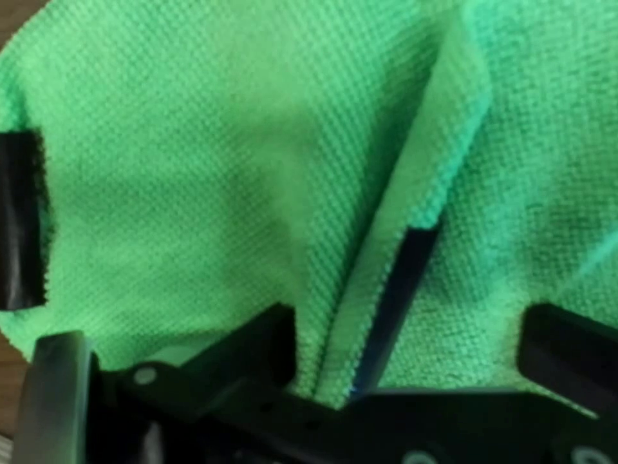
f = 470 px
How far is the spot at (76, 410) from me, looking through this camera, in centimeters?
~8.2 centimeters.
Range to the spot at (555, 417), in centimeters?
~8.1 centimeters.
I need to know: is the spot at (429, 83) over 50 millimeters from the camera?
Yep.
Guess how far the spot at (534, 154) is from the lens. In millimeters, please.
~109 millimeters.
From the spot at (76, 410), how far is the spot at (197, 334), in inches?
~1.8 inches.
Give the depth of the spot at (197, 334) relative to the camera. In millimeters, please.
~128 millimeters.
